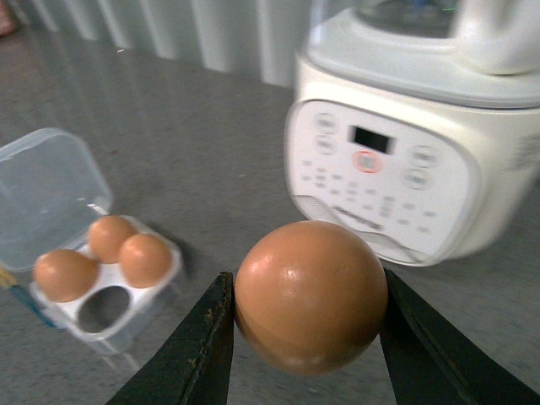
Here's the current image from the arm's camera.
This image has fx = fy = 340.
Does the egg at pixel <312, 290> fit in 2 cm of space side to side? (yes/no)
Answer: No
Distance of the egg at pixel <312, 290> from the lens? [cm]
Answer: Approximately 8.1 cm
